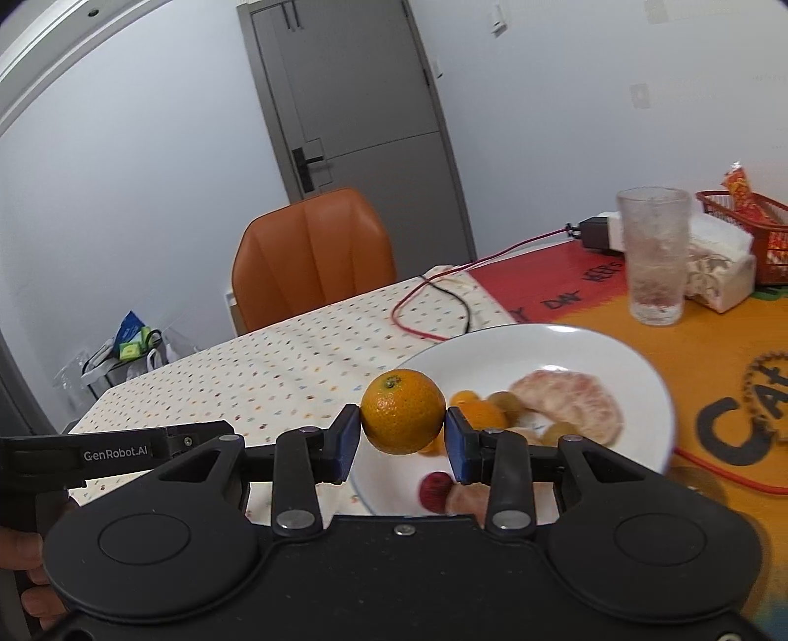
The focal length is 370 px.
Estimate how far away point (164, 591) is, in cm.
3.2
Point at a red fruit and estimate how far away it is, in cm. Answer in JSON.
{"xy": [436, 486], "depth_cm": 19.4}
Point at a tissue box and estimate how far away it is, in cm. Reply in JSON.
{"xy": [718, 281], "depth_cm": 27.2}
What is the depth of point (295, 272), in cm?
105.6
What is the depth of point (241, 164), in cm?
165.3
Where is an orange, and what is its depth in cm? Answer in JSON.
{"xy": [403, 408], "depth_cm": 12.9}
